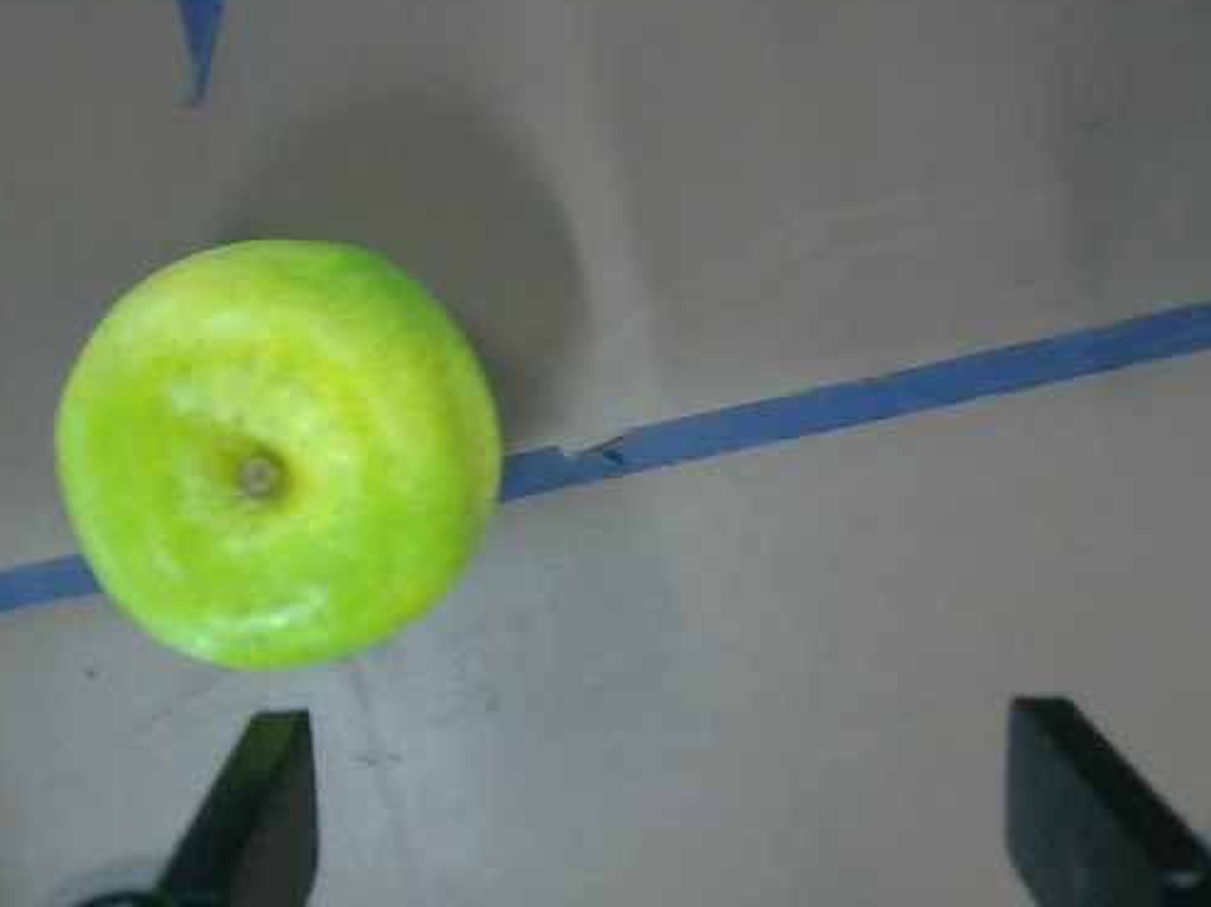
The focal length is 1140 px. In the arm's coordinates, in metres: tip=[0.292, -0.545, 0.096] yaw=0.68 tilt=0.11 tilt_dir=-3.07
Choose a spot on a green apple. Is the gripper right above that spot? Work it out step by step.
Green apple: pixel (278, 427)
Spot straight below the gripper: (661, 551)
Gap right in the picture ≈ -0.066 m
Gap up in the picture ≈ 0.037 m
Picture right, in the arm's axes = (cos(yaw), sin(yaw)) = (cos(0.68), sin(0.68)) = (0.778, 0.629)
Picture up, in the arm's axes = (-sin(yaw), cos(yaw)) = (-0.629, 0.778)
Move = gap right × picture right + gap up × picture up = -0.066 × (0.778, 0.629) + 0.037 × (-0.629, 0.778) = (-0.075, -0.013) m
New position = tip + move = (0.292, -0.545) + (-0.075, -0.013) = (0.217, -0.558) m
Length of the move = √((-0.075)² + (-0.013)²) = 0.076 m
Lined up (within 0.02 m)? 0.076 ≥ 0.02, so no
